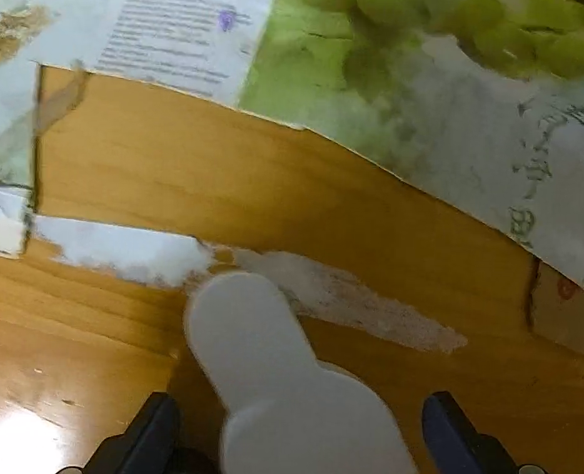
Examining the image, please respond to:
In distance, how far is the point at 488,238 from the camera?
128 mm

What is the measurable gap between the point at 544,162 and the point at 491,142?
0.03 metres

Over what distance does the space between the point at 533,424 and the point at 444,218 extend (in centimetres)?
10.4

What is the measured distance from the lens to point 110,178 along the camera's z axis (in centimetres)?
10.9

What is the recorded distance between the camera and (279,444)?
0.10 meters

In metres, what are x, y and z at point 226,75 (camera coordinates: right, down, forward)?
(-0.021, -0.052, 0.115)

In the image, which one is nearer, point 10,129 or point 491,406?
point 10,129

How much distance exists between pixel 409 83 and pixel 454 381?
108 millimetres

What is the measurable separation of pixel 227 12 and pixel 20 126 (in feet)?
0.26

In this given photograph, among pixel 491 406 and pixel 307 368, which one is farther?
pixel 491 406

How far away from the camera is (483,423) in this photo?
12.8 cm

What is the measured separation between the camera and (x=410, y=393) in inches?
4.84

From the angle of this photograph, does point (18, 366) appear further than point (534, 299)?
No

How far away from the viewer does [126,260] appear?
11.0 cm

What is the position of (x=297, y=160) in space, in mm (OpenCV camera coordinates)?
(2, -24, 118)

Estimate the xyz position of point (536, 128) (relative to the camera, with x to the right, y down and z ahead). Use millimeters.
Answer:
(95, -47, 126)

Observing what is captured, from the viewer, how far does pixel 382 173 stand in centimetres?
12.2

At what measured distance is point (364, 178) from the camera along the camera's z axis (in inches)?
4.78

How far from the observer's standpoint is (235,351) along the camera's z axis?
0.323 ft

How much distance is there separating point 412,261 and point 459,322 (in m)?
0.03

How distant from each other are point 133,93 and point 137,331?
0.07m
